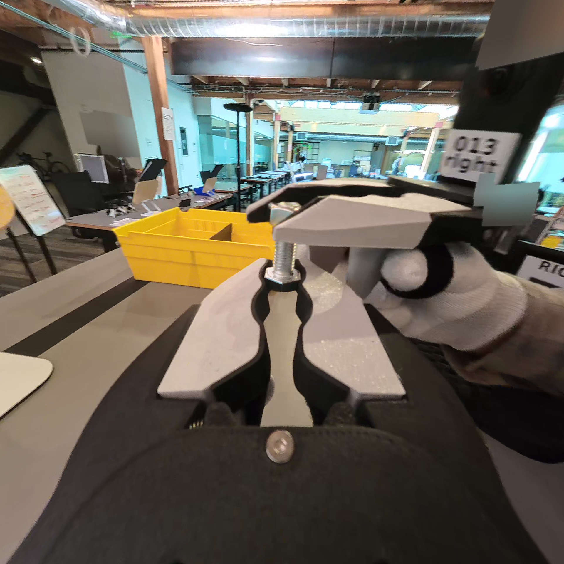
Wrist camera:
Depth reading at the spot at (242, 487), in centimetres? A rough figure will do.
4

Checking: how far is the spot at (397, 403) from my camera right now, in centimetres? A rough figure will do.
6

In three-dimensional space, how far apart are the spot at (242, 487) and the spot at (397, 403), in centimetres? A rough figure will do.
4

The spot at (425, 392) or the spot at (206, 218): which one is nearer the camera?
spot at (425, 392)

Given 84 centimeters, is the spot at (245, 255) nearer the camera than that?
Yep

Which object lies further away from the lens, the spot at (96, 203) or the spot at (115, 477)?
spot at (96, 203)

